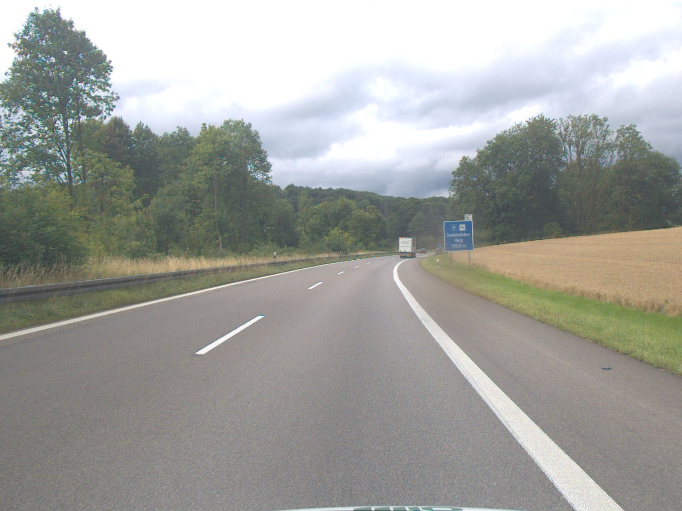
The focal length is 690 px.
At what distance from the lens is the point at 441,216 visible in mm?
71114

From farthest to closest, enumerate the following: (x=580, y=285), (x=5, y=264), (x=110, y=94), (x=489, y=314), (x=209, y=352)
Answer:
1. (x=110, y=94)
2. (x=580, y=285)
3. (x=5, y=264)
4. (x=489, y=314)
5. (x=209, y=352)

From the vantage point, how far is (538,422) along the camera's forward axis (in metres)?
6.29

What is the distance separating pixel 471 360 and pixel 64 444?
6.01m

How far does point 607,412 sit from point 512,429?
127 centimetres

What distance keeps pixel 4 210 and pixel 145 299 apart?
4.73 m

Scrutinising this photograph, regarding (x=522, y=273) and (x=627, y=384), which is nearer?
(x=627, y=384)

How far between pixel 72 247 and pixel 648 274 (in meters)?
27.9

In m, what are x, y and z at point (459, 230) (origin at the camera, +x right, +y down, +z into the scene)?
(12.29, -2.50, 71.00)

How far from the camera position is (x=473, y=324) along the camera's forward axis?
48.7ft

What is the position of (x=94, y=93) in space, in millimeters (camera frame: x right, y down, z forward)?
(-19183, -12075, 54521)

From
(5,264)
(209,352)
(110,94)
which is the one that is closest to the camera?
(209,352)

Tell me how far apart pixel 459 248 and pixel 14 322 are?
60.4 metres

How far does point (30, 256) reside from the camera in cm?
2006

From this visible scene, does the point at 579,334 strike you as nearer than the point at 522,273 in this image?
Yes

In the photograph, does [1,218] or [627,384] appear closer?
[627,384]

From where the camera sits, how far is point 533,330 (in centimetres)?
1350

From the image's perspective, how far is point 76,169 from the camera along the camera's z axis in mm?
56715

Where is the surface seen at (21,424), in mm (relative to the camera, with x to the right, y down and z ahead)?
(-2804, 1416, 6201)

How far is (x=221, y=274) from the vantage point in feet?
104

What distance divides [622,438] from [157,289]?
19467 mm

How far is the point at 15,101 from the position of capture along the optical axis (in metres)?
49.5

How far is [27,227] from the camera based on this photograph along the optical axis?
68.5ft
